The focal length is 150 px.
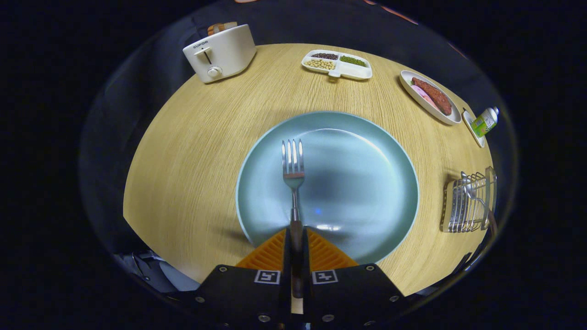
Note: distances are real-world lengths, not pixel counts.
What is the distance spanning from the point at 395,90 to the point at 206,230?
44.8 centimetres

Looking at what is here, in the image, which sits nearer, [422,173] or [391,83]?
[422,173]

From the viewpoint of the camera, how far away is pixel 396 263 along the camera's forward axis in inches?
5.23

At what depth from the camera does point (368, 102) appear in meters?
0.220

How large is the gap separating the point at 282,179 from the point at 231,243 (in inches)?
4.35

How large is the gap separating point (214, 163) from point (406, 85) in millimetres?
407

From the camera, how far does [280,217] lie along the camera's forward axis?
0.515 feet

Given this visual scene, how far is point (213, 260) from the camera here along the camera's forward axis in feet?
0.448

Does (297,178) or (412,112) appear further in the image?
(412,112)

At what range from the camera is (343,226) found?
153mm

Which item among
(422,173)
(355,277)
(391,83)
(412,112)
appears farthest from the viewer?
(391,83)

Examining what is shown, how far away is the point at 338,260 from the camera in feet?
0.275

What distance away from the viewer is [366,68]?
0.782 ft

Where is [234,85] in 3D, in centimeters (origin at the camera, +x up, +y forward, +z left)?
(21.7, 25.7, 13.8)

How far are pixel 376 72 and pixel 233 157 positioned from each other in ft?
1.317

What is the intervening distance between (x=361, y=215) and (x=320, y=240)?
0.224 feet

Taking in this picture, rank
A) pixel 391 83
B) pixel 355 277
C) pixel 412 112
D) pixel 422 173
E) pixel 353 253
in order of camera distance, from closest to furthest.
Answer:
pixel 355 277, pixel 353 253, pixel 422 173, pixel 412 112, pixel 391 83

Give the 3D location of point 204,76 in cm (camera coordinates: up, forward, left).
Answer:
(25.5, 23.2, 21.8)

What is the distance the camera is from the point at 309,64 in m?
0.252

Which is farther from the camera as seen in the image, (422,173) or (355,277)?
(422,173)

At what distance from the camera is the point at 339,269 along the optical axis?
0.218ft

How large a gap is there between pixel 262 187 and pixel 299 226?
0.066 m

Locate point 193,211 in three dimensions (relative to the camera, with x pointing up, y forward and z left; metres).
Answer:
(-0.062, 0.161, 0.140)
